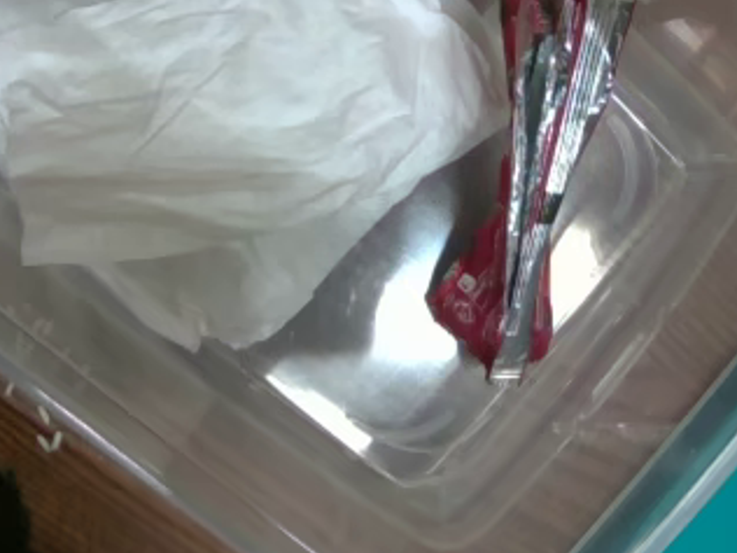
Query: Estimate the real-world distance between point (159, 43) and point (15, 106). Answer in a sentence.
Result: It comes to 45 mm.
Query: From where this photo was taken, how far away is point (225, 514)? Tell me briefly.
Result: Approximately 180 mm.
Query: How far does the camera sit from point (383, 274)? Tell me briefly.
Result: 270 mm.
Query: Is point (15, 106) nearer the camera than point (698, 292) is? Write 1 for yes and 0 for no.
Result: 1
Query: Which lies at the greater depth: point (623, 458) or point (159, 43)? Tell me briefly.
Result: Point (623, 458), by depth.
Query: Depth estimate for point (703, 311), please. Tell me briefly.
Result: Somewhere near 286 mm.
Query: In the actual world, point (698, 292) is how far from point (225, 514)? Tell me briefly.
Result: About 197 mm.
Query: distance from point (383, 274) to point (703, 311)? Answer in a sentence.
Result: It comes to 124 mm.
